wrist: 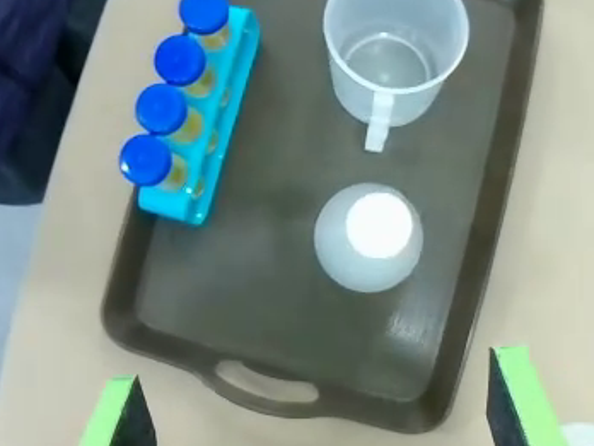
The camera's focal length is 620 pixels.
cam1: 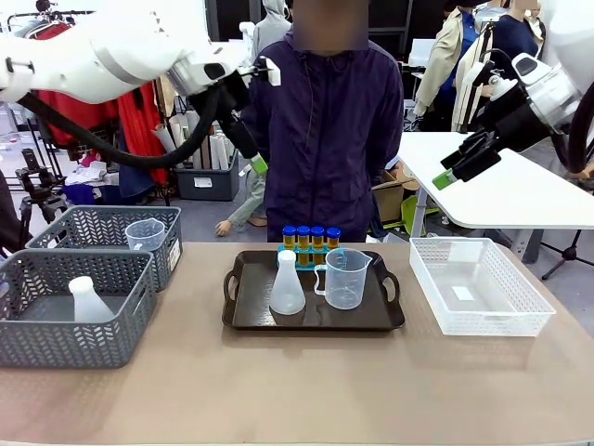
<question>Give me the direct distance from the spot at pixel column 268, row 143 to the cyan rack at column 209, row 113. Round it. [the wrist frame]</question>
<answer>7cm</answer>
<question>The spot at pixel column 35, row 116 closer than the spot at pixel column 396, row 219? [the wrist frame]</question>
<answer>no</answer>
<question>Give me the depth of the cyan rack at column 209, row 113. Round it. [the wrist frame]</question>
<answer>45cm</answer>
